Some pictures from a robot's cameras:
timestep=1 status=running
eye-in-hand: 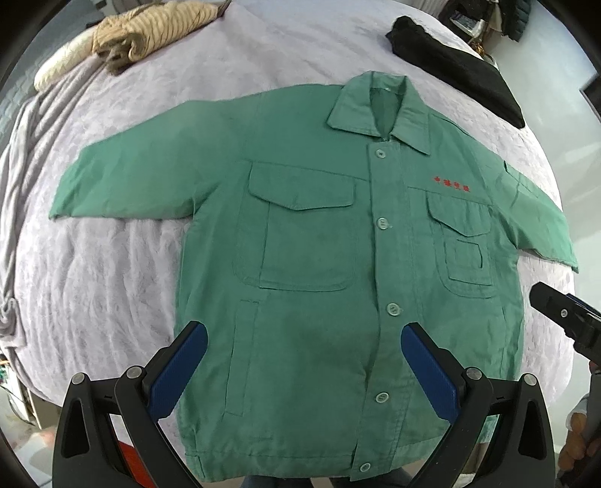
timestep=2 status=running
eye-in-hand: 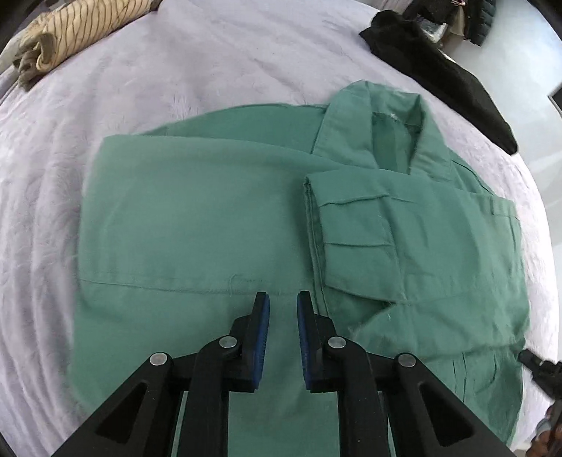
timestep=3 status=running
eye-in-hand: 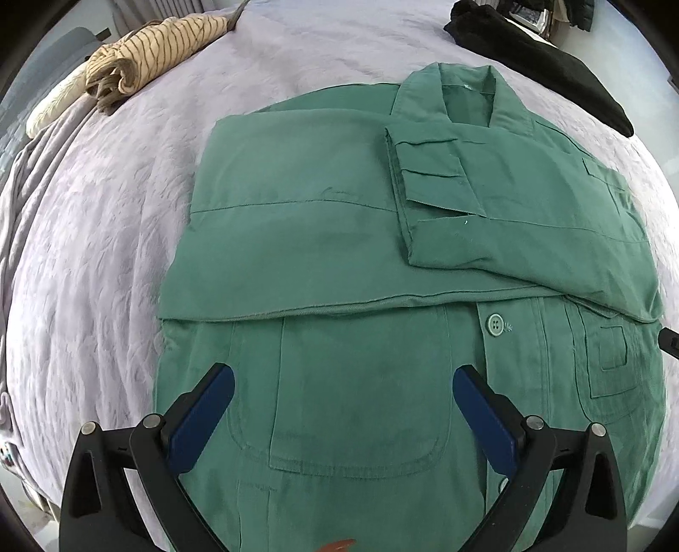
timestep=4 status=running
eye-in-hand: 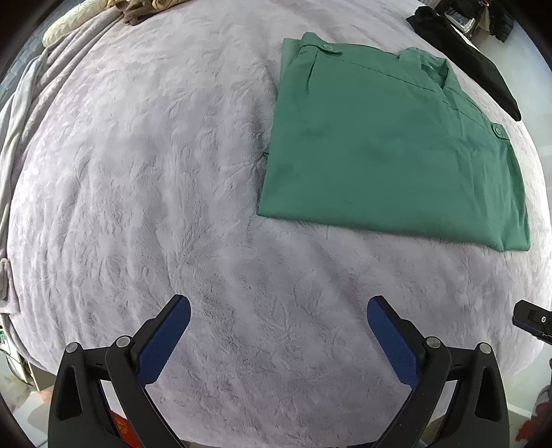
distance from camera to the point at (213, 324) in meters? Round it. Approximately 0.19 meters
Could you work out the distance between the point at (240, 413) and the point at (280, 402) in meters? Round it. Approximately 0.05 meters
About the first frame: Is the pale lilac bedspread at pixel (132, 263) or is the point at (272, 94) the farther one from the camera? The point at (272, 94)
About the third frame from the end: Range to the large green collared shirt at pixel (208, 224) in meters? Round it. Approximately 0.19 meters
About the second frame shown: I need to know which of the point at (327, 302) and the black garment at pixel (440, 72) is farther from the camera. The black garment at pixel (440, 72)
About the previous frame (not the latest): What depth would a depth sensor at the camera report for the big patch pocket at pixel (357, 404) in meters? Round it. Approximately 0.16 meters
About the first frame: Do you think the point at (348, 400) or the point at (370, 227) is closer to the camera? The point at (348, 400)
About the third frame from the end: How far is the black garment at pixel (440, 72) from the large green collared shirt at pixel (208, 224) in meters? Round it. Approximately 0.57 meters
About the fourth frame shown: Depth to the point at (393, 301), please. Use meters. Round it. Approximately 0.19 meters
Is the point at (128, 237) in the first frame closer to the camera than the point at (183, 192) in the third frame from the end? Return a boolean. False
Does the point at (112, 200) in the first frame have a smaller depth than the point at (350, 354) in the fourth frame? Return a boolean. False
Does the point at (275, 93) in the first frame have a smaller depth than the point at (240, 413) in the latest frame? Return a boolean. False
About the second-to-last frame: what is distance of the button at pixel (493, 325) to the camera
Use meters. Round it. Approximately 0.17 meters
